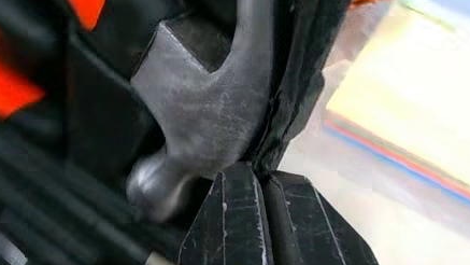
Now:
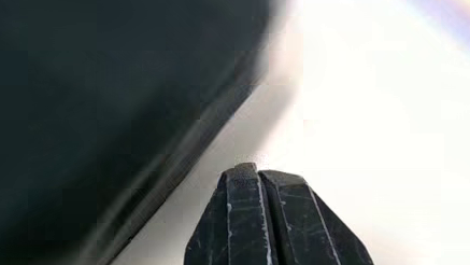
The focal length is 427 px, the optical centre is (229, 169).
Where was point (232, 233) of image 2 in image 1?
on the gripper
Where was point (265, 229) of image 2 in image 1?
on the gripper
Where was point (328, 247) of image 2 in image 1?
on the gripper
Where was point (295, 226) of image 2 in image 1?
on the gripper
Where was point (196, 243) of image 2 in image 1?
on the gripper
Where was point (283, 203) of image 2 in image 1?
on the gripper
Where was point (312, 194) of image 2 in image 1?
on the gripper
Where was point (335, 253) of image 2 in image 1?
on the gripper
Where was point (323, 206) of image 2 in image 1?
on the gripper
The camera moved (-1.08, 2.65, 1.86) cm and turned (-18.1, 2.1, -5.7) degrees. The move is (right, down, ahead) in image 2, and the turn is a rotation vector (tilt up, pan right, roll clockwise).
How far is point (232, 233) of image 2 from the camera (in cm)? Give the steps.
In image 1: it moves with the camera, so can't triangulate
Depth: about 7.3 cm
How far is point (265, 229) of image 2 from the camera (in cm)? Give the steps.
In image 1: it moves with the camera, so can't triangulate
Depth: about 7.3 cm
